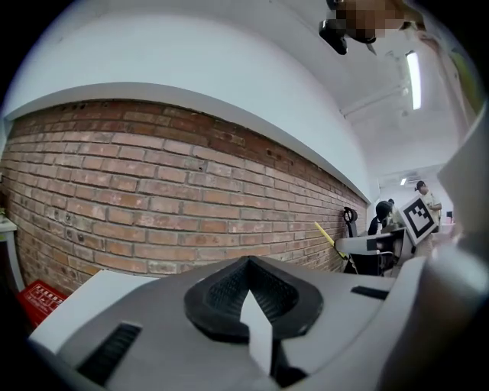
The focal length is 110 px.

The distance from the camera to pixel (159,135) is 366 mm.
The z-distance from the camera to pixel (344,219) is 1065 mm.
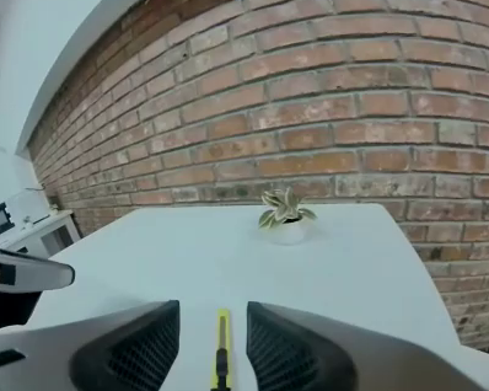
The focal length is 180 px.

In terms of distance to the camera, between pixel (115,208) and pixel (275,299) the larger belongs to pixel (115,208).
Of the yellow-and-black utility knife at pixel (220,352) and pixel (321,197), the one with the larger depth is pixel (321,197).
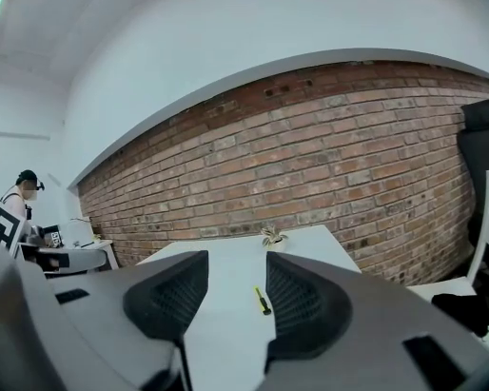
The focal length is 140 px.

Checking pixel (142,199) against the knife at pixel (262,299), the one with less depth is the knife at pixel (262,299).
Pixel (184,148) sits 687 mm from the camera.
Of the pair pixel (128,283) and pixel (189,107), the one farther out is pixel (189,107).
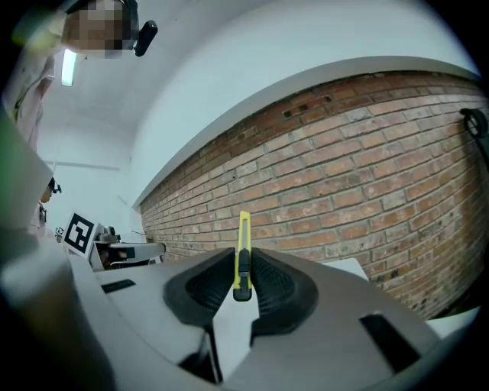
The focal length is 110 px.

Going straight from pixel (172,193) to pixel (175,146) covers 441 mm.
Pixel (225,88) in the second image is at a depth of 426 mm.
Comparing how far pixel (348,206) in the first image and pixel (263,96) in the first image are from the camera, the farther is pixel (348,206) in the first image.
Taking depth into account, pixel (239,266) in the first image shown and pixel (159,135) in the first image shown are 533 mm apart.
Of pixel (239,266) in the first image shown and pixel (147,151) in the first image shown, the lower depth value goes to pixel (239,266) in the first image shown.
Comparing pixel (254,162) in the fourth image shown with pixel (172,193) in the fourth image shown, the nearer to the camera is pixel (254,162) in the fourth image shown.
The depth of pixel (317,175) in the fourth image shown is 377 mm.
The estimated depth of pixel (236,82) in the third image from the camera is 501 mm.
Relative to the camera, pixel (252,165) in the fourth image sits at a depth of 513 mm.
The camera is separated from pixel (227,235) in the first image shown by 461 mm.
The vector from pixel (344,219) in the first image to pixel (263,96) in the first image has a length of 1416 mm.
